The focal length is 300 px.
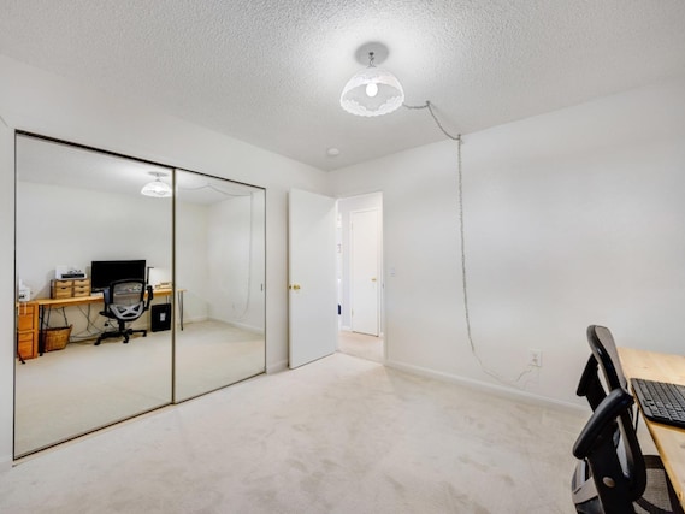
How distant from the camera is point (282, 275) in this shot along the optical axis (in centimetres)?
347

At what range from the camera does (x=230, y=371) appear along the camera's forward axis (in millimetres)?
3019

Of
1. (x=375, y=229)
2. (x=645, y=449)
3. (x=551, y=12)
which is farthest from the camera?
(x=375, y=229)

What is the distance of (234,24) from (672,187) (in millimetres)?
3021

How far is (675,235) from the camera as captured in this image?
2.09 meters

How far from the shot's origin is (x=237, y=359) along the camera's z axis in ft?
10.3

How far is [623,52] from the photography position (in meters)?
1.81

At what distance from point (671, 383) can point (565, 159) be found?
1.85 m

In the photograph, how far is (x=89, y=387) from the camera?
229cm

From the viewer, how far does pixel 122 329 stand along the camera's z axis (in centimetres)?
252

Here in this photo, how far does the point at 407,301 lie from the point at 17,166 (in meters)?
3.32

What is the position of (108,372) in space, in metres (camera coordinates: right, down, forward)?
(-1.94, 0.96, 2.41)

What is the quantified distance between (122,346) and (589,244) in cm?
393

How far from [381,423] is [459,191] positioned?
223 centimetres

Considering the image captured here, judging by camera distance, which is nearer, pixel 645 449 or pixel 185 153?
pixel 645 449

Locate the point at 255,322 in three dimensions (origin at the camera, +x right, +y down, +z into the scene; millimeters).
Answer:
(-966, 724, 3254)

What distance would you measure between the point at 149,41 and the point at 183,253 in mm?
1600

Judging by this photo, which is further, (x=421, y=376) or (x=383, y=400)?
(x=421, y=376)

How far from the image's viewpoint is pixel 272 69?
1.91 metres

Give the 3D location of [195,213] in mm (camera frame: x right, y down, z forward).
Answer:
(-1386, -406, 2751)

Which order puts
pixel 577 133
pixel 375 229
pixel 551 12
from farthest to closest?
pixel 375 229
pixel 577 133
pixel 551 12

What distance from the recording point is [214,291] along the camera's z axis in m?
2.96
